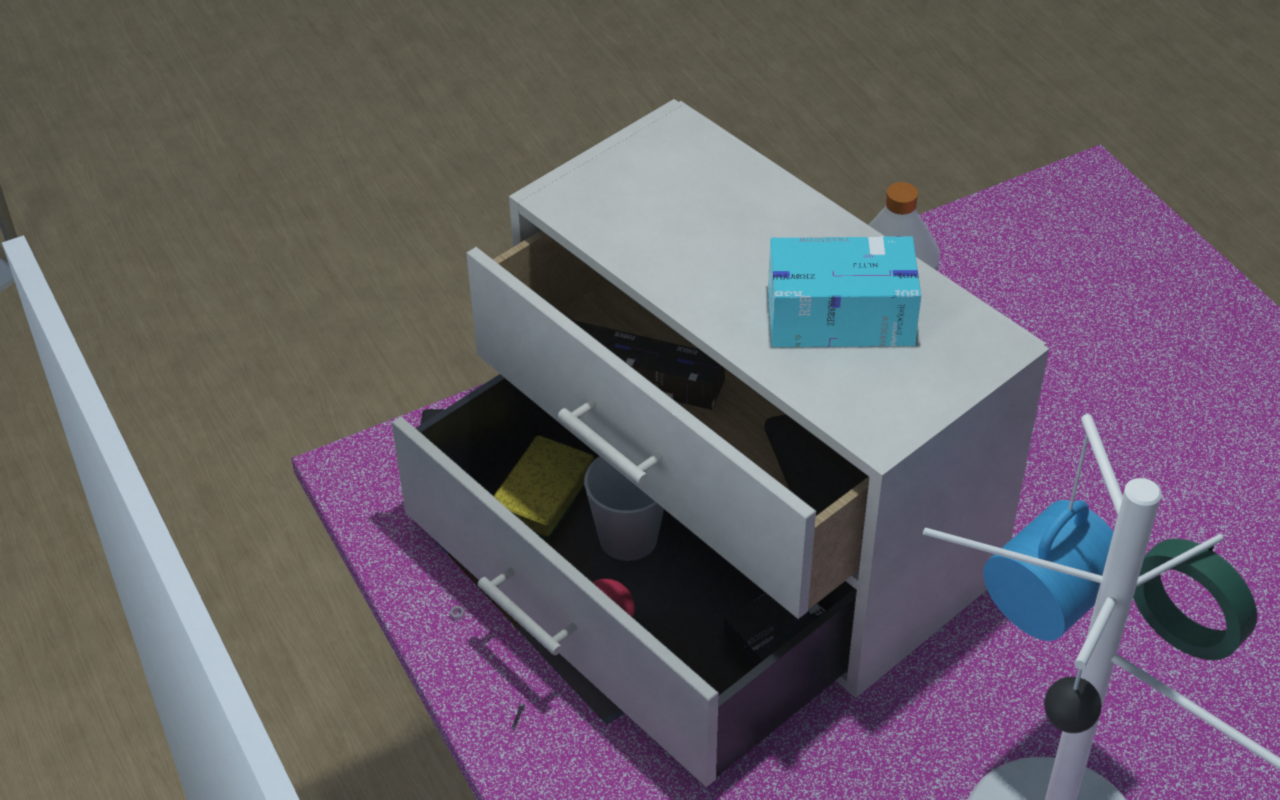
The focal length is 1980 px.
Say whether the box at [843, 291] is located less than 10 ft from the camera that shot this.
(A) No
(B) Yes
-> (B) Yes
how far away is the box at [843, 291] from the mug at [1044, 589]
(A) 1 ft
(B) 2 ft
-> (A) 1 ft
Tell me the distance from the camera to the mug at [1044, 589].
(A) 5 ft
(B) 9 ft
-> (A) 5 ft
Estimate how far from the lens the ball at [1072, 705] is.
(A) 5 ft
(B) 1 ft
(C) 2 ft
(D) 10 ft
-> (A) 5 ft
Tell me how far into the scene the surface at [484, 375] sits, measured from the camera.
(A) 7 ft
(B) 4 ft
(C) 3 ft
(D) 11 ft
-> (D) 11 ft
